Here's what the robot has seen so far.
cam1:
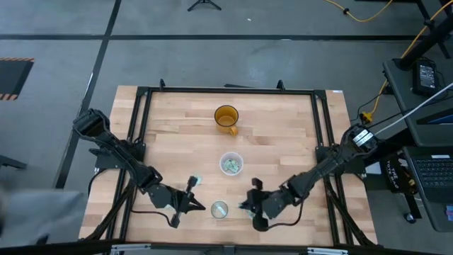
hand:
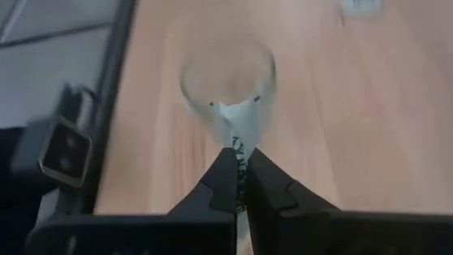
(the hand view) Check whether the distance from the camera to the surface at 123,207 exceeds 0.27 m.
No

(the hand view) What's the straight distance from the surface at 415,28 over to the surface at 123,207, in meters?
Roughly 0.290 m

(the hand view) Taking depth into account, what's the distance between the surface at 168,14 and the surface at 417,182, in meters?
Roughly 0.288 m

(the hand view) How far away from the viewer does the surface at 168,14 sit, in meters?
Roughly 0.306 m

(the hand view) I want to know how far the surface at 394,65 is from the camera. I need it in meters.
Roughly 0.219 m

